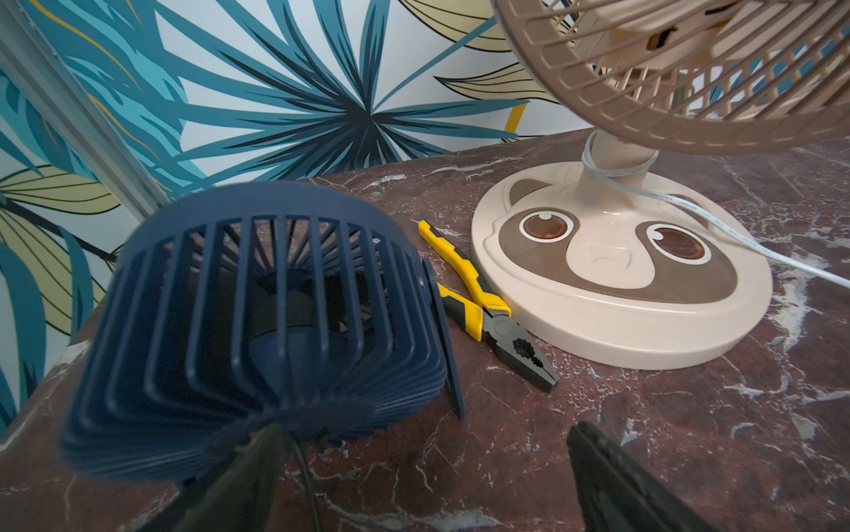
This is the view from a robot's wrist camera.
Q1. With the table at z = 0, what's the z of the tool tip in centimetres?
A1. 9.0 centimetres.

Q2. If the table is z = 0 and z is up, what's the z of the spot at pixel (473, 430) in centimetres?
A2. 0.0 centimetres.

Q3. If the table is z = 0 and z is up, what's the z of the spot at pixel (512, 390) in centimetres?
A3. 0.0 centimetres.

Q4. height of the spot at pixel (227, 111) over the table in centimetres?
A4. 7.9 centimetres.

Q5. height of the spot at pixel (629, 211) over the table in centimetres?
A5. 3.4 centimetres.

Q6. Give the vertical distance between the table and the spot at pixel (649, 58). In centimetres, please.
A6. 15.4 centimetres.

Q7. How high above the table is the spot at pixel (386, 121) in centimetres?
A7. 3.9 centimetres.

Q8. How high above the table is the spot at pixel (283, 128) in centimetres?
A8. 5.1 centimetres.

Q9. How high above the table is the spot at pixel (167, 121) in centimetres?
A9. 7.9 centimetres.

